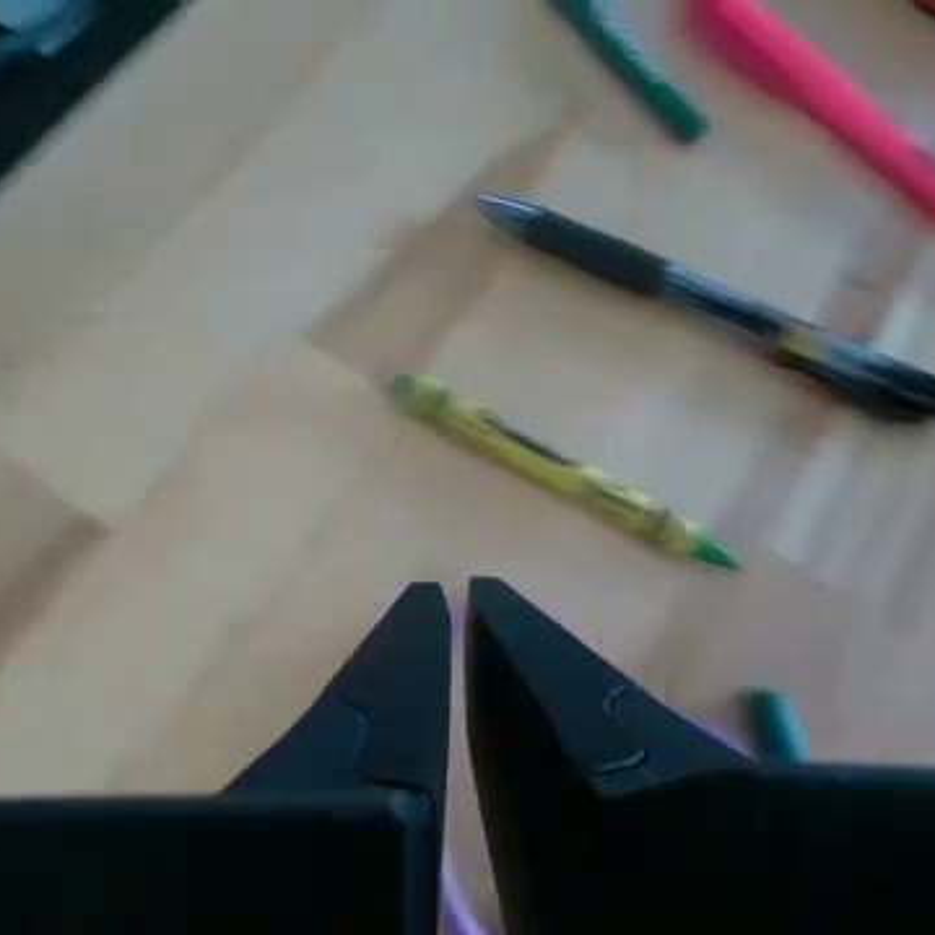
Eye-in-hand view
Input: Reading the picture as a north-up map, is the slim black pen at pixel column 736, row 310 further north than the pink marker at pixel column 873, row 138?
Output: No
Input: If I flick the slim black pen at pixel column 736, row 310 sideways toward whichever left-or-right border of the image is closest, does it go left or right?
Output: Right
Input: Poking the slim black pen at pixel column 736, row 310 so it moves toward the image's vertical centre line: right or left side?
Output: Right
